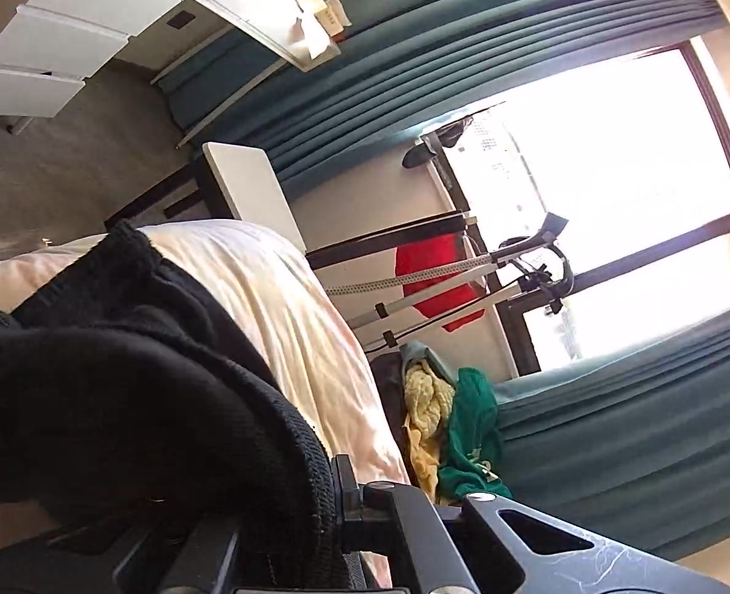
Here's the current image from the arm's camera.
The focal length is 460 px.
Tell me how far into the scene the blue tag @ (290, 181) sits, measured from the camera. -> no blue tag in this image
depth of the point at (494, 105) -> about 1.82 m
